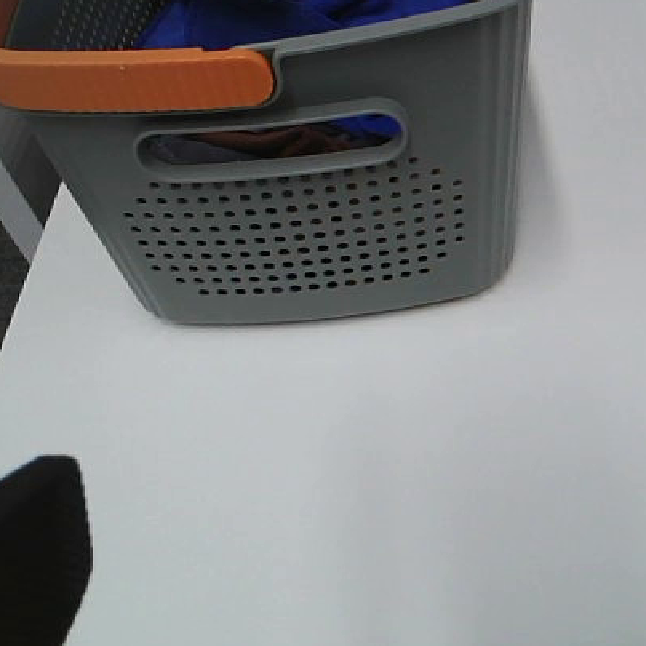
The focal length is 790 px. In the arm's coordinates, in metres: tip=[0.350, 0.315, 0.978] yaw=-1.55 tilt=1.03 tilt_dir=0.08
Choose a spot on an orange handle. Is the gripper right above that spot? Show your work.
Orange handle: pixel (115, 72)
Spot straight below the gripper: below the picture
Error right in the picture ≈ -0.117 m
Error up in the picture ≈ 0.214 m
Picture right, in the arm's axes = (cos(yaw), sin(yaw)) = (cos(-1.55), sin(-1.55)) = (0.021, -1.000)
Picture up, in the arm's axes = (-sin(yaw), cos(yaw)) = (1.000, 0.021)
Move = error right × picture right + error up × picture up = -0.117 × (0.021, -1.000) + 0.214 × (1.000, 0.021) = (0.212, 0.121) m
Goal = tip + move = (0.350, 0.315) + (0.212, 0.121) = (0.562, 0.436) m
Length of the move = √(0.212² + 0.121²) = 0.244 m
Lined up (within 0.02 m)? 0.244 ≥ 0.02, so no
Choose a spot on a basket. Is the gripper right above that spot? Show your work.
Basket: pixel (323, 224)
Spot straight below the gripper: below the picture
Error right in the picture ≈ -0.049 m
Error up in the picture ≈ 0.222 m
Picture right, in the arm's axes = (cos(yaw), sin(yaw)) = (cos(-1.55), sin(-1.55)) = (0.021, -1.000)
Picture up, in the arm's axes = (-sin(yaw), cos(yaw)) = (1.000, 0.021)
Move = error right × picture right + error up × picture up = -0.049 × (0.021, -1.000) + 0.222 × (1.000, 0.021) = (0.221, 0.054) m
Goal = tip + move = (0.350, 0.315) + (0.221, 0.054) = (0.571, 0.369) m
Length of the move = √(0.221² + 0.054²) = 0.228 m
Lined up (within 0.02 m)? 0.228 ≥ 0.02, so no
